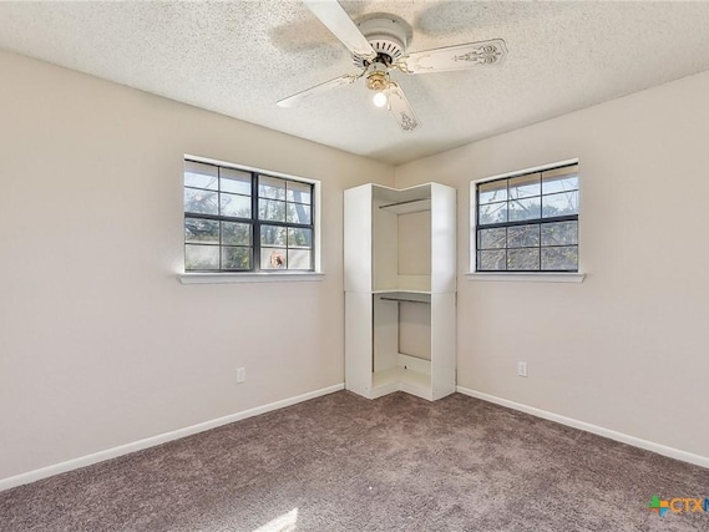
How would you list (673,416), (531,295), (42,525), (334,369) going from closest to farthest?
1. (42,525)
2. (673,416)
3. (531,295)
4. (334,369)

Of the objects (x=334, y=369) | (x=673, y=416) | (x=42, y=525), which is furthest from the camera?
(x=334, y=369)

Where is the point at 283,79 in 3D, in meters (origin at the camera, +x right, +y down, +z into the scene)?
(-0.47, -1.25, 2.49)

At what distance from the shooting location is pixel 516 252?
3497 mm

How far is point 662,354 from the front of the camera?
8.41 ft

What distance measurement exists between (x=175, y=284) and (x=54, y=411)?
41.4 inches

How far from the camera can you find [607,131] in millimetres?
2820

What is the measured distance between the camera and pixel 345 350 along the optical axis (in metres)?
3.93

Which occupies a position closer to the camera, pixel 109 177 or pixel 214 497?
pixel 214 497

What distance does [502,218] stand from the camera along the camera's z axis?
3.60 metres

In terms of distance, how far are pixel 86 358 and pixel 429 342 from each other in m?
3.08

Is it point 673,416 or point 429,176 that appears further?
point 429,176

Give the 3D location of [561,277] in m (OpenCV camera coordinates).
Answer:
(1.70, 0.09, 3.06)

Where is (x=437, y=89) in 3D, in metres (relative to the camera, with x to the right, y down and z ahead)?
(0.59, -1.25, 2.64)

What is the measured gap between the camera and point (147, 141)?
8.90ft

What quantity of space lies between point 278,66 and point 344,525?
2.63 m

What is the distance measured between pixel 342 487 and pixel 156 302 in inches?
71.3

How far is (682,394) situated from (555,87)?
2.25 metres

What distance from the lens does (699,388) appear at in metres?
2.42

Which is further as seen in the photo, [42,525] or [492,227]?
[492,227]

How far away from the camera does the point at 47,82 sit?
2.32 meters

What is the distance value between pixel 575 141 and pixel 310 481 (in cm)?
318

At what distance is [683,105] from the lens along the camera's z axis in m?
2.47
